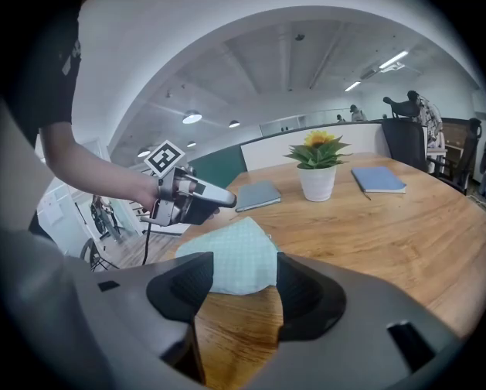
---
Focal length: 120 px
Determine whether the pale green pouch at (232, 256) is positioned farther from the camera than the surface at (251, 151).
Nope
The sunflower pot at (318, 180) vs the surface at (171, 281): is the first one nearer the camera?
Nope
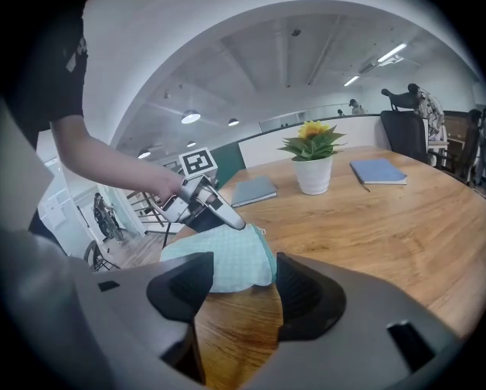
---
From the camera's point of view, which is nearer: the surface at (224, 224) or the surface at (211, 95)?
surface at (224, 224)
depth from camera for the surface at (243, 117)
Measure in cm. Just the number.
454.5
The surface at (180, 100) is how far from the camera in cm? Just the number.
263.5
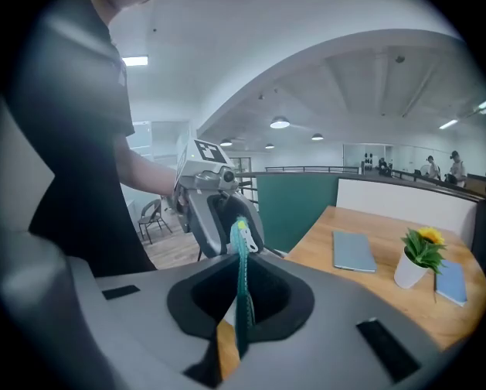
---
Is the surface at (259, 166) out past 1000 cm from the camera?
Nope
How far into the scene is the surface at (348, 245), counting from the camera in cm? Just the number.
33.8
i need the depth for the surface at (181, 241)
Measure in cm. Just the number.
185.5
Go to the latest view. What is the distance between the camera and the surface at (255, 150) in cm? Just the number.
565.5
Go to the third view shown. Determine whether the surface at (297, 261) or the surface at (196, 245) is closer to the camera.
surface at (297, 261)
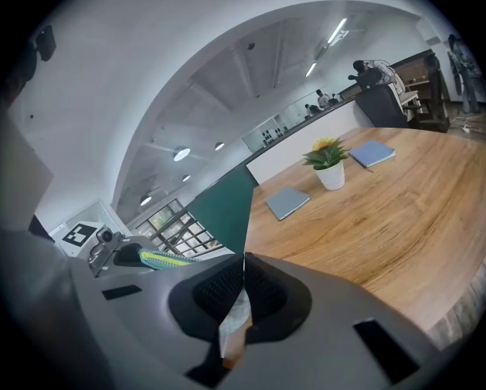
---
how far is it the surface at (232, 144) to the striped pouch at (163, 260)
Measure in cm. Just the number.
551.2
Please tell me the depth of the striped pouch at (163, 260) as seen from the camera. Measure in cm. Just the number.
10.5
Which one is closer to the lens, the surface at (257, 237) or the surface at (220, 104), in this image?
surface at (257, 237)
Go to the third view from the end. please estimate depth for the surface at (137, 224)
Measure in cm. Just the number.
211.6
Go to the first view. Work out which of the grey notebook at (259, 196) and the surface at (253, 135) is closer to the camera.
grey notebook at (259, 196)
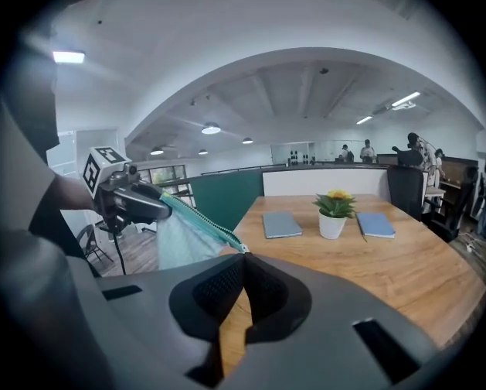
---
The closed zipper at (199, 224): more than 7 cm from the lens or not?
Yep
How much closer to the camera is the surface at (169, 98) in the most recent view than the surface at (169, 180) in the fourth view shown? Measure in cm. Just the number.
342.0
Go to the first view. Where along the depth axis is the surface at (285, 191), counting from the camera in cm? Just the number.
40.8
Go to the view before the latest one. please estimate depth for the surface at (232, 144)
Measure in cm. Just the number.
506.3
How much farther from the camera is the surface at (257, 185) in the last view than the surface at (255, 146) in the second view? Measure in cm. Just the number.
22.8
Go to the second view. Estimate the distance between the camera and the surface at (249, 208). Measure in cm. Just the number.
33.4
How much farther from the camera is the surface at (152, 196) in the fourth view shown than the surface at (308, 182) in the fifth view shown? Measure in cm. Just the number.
351.6
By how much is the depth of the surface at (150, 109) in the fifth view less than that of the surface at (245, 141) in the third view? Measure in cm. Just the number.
387.8
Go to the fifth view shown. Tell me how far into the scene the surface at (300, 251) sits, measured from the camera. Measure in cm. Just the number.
34.5
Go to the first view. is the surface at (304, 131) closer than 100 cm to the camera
Yep
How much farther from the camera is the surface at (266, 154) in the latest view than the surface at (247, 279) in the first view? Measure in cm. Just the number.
506.3
